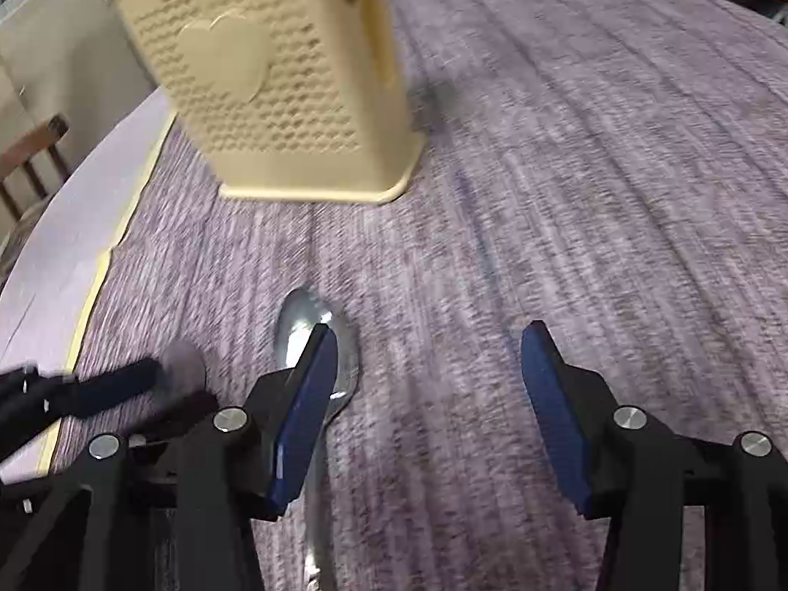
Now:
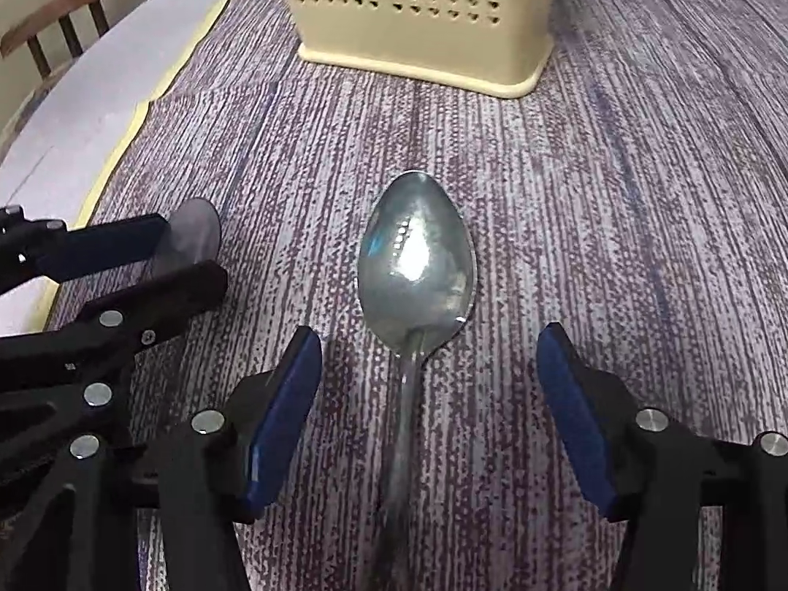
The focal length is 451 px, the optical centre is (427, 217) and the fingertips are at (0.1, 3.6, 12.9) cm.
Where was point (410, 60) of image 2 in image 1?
[304, 186]
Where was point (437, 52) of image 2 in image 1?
[321, 177]
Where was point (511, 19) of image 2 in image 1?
[366, 141]
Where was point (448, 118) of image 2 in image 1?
[336, 232]
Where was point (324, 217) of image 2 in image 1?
[249, 330]
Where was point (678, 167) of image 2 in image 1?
[531, 230]
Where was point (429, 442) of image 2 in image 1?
[334, 486]
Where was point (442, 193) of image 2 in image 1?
[319, 301]
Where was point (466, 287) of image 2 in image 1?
[350, 368]
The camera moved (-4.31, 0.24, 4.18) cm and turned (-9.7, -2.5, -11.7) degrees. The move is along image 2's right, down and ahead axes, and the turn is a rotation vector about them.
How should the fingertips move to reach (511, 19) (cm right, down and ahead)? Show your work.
Same point in image 1: (366, 141)
Lens distortion: too large to triangulate
Depth by eye ≈ 16.6 cm
Right of the camera ≈ 3.4 cm
Down from the camera ≈ -7.9 cm
From the fingertips = (right, down, depth) - fingertips = (3.4, -7.9, 16.6) - (0.1, 3.6, 12.9) = (3.3, -11.5, 3.7) cm
Would the fingertips close on that exact spot? no
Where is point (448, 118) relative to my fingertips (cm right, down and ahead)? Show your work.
Same point in image 1: (336, 232)
Lens distortion: small
With the camera's turn undone = (336, 232) rotated by (9.7, 2.5, 11.7) degrees = (362, 139)
Disparity in x = 362 - 448 = -86 px
Pixels from centre = 362 - 427 = -65 px
Depth = (focal length * move right - pixels from centre * move ahead) / disparity = (451 * (-4.31) - (-65) * 4.18) / (-86) = (-1943.81 - (-271.7)) / (-86) = -1672.11 / (-86) = 19.4 cm
Right of the camera = (x - centre x) * depth / focal length = (448 - 427) * 19.4 / 451 = 0.9 cm
Down from the camera = (y - centre y) * depth / focal length = (118 - 217) * 19.4 / 451 = -4.3 cm
From the fingertips = (right, down, depth) - fingertips = (0.9, -4.3, 19.4) - (0.1, 3.6, 12.9) = (0.8, -7.9, 6.5) cm
Would the fingertips close on that exact spot? no
